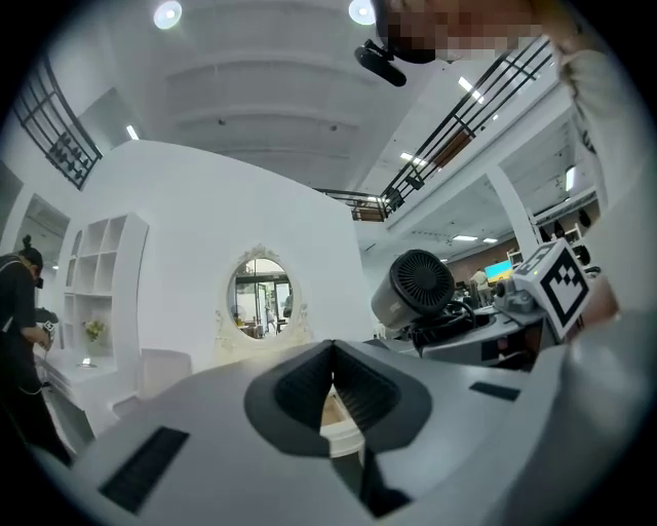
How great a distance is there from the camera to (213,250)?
3.126ft

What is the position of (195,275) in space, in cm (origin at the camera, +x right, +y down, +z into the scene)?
(-92.4, 9.2, 87.4)

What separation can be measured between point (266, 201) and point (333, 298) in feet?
3.09

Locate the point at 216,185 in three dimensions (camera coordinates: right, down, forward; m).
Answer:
(-0.989, -0.674, 1.094)

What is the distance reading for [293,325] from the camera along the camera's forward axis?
0.97 meters

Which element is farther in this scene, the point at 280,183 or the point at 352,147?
the point at 352,147

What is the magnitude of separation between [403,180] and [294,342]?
12.749 ft

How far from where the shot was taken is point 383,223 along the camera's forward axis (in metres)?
3.48

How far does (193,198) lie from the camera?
1.00 metres

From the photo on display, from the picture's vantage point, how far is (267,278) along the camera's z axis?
1.04 meters

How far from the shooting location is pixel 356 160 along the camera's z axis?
4.50 meters

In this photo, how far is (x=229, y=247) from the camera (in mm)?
993

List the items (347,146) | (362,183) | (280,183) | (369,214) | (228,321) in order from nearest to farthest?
(228,321) → (280,183) → (369,214) → (347,146) → (362,183)

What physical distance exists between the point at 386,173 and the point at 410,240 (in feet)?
9.23

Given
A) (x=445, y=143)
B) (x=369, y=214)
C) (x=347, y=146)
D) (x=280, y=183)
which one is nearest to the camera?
(x=280, y=183)

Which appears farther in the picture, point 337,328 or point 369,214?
point 369,214

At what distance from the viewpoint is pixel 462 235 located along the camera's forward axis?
3524 millimetres

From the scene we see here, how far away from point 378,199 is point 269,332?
3838mm

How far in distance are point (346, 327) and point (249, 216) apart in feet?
3.66

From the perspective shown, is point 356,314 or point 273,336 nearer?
point 273,336

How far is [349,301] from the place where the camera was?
114.9cm

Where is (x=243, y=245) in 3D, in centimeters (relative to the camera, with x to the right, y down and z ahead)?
(-61.3, -12.6, 102.5)

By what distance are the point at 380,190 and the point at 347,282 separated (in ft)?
18.72
